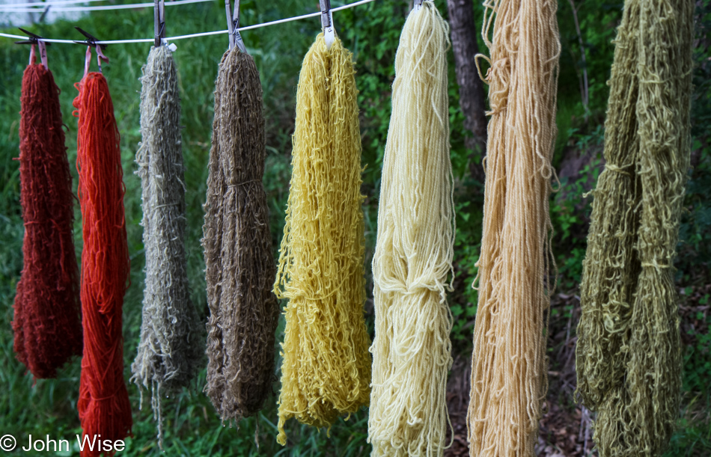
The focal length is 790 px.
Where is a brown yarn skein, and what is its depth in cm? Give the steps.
Location: (238, 249)
Edge pixels: (235, 48), (238, 419)
Apparent size = √((238 - 235)² + (419 - 48)²) = 371 px
Actual size ≈ 58.3 cm
Distance = focal length · actual size / apparent size = 790 · 58.3 / 371 = 124.1 cm
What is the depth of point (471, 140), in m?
1.821
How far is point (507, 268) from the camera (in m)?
1.055
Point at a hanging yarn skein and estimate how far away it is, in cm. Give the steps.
Location: (325, 248)
Edge pixels: (322, 33), (322, 425)
Apparent size = 425 - 33 = 392 px
Actual size ≈ 59.2 cm
Distance = focal length · actual size / apparent size = 790 · 59.2 / 392 = 119.3 cm
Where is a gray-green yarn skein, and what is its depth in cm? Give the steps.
Location: (164, 243)
Edge pixels: (158, 48), (161, 440)
Apparent size = √((161 - 158)² + (440 - 48)²) = 392 px
Actual size ≈ 65.7 cm
Distance = focal length · actual size / apparent size = 790 · 65.7 / 392 = 132.4 cm
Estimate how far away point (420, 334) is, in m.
1.110
